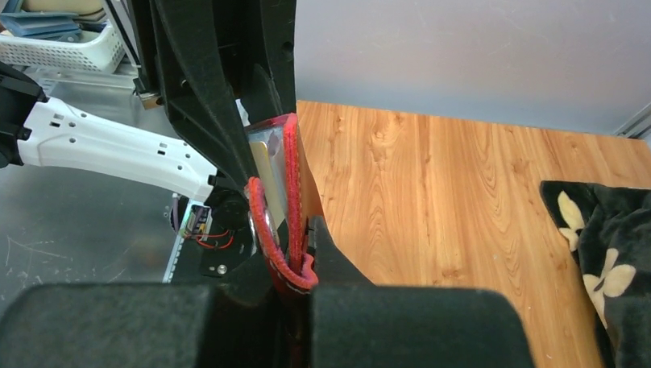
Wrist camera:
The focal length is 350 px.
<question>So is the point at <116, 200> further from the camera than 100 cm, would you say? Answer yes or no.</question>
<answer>no</answer>
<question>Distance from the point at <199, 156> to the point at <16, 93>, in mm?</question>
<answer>approx. 185 mm</answer>
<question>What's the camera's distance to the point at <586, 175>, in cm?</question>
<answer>approx. 64.1 cm</answer>
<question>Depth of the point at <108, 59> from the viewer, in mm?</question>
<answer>approx. 650 mm</answer>
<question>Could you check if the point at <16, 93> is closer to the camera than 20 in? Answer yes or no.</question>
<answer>yes</answer>
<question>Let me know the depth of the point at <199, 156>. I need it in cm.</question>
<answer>approx. 41.5 cm</answer>
